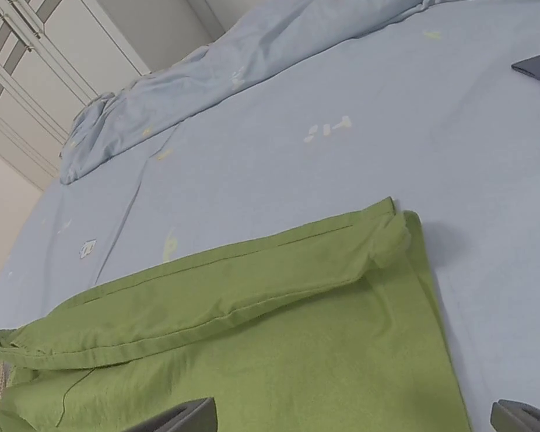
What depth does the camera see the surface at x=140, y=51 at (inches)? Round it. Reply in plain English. The surface at x=140, y=51 sits 44 inches from the camera.
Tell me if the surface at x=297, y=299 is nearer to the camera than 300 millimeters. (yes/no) Yes
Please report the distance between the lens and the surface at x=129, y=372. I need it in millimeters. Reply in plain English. The surface at x=129, y=372 has a depth from the camera of 216 millimeters.
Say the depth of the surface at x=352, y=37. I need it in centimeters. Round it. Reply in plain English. The surface at x=352, y=37 is at a depth of 45 centimeters.
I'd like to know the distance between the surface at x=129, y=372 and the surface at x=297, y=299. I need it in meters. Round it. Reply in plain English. distance from the surface at x=129, y=372 to the surface at x=297, y=299 is roughly 0.15 meters
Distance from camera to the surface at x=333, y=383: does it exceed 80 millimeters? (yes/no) Yes
